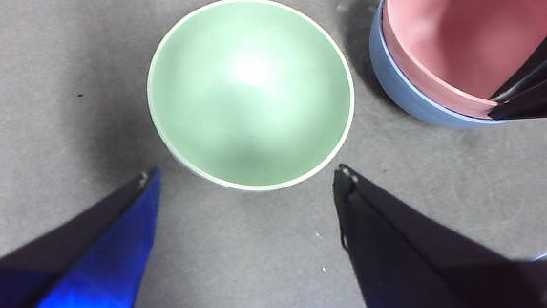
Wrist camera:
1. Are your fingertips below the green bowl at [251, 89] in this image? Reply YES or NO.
YES.
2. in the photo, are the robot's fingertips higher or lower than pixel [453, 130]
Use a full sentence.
The robot's fingertips are lower in the photo.
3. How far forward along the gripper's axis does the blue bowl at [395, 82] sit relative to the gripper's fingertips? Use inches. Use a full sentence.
In the gripper's forward direction, the gap from the tips to the blue bowl at [395, 82] measures 8.6 inches.
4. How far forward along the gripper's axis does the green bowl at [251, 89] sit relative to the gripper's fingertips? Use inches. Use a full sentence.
In the gripper's forward direction, the gap from the tips to the green bowl at [251, 89] measures 10.2 inches.
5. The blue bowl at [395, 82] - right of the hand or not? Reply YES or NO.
YES.
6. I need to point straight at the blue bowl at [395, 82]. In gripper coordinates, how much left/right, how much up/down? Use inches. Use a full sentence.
The alignment correction needed for the blue bowl at [395, 82] in the gripper's frame is 4.5 inches right and 1.6 inches down.
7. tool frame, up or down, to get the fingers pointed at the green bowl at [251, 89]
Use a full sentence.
In the gripper's frame, the vertical direction toward the green bowl at [251, 89] is down.
